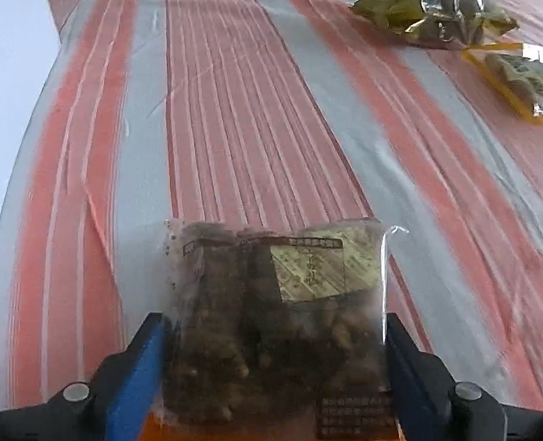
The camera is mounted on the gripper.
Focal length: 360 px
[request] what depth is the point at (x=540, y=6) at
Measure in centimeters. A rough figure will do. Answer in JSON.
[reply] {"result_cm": 50}
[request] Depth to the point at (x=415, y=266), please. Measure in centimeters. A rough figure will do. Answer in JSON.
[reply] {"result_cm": 17}
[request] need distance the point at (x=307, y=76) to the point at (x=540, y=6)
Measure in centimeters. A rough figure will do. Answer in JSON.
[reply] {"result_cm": 67}
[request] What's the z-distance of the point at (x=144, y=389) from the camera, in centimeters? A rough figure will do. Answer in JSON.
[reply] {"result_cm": 8}
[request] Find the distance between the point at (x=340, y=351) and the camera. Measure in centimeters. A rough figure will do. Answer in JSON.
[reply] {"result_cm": 10}
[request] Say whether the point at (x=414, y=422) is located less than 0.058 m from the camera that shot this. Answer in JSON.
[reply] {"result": false}
